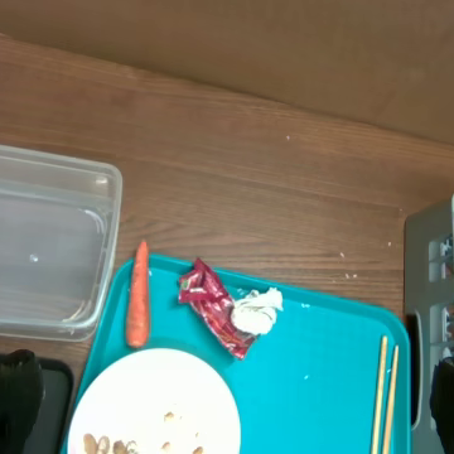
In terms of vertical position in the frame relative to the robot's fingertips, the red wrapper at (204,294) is further up.
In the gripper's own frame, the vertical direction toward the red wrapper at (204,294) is down.
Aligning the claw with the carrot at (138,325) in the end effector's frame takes 11.8 centimeters left and 24.1 centimeters down.
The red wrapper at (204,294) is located 41.9 centimeters from the end effector's fingertips.
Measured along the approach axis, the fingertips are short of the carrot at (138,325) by 30.9 centimeters.
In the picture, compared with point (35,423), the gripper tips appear higher.
